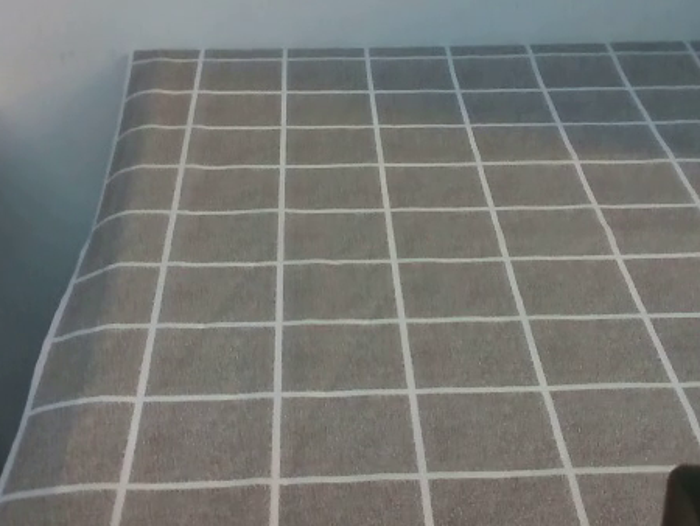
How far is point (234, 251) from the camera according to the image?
1.332 feet

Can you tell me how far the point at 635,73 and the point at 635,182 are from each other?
12.0 centimetres

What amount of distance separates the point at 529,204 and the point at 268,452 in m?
0.19

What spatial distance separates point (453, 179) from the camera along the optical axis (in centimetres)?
45.2

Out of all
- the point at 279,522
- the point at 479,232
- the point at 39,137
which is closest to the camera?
the point at 279,522

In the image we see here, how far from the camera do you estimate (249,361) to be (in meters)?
0.35

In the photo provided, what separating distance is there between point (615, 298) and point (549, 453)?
3.58 inches

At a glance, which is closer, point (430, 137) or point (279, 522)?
point (279, 522)

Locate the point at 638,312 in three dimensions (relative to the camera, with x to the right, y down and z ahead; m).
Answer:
(0.117, 0.020, 0.378)

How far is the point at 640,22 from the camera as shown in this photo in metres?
0.56

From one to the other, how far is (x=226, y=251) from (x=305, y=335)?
0.211 feet

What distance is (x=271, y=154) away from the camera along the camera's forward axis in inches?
18.47

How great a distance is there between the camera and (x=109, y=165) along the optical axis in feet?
1.51

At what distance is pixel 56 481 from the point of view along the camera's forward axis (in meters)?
0.31

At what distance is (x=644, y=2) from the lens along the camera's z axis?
1.830 ft

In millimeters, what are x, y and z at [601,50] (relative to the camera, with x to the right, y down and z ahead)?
(151, -128, 570)

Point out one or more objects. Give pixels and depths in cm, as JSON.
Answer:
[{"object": "table", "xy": [347, 301], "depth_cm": 38.0}]
